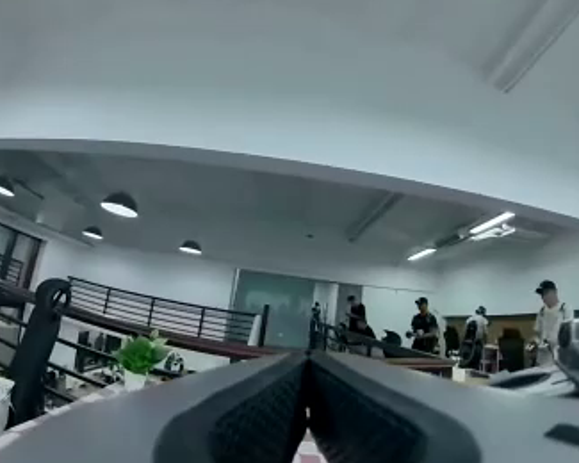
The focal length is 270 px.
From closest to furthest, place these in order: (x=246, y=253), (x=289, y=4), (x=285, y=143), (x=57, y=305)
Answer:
(x=57, y=305), (x=285, y=143), (x=289, y=4), (x=246, y=253)

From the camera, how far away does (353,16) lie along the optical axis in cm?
196.4

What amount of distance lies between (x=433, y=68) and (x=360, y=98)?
0.883m

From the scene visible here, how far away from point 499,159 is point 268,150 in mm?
1851

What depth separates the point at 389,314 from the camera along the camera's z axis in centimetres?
600.6

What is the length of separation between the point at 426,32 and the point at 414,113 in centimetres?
91.8

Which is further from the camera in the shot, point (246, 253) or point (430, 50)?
point (246, 253)

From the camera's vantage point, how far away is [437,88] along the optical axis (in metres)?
1.945

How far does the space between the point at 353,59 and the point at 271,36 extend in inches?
29.27

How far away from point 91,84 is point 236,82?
1.341m

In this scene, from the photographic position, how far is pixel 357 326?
5.559 meters

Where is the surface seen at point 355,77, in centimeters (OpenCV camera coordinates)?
(52.3, -123.8, 192.8)

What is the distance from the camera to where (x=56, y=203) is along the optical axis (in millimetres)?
4922

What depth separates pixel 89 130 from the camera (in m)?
1.730

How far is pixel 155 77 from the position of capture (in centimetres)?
189.3

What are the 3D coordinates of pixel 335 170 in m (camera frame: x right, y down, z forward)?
(0.303, -0.405, 1.717)

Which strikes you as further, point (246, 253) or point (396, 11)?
point (246, 253)

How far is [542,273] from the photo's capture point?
146.74 inches

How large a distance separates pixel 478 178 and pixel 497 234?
3.049 m

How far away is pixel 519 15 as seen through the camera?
4.672 ft

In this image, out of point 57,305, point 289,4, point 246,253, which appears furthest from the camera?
point 246,253

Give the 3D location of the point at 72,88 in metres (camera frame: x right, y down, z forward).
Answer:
(-1.980, -1.271, 1.877)

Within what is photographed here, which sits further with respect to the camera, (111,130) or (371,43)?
(371,43)
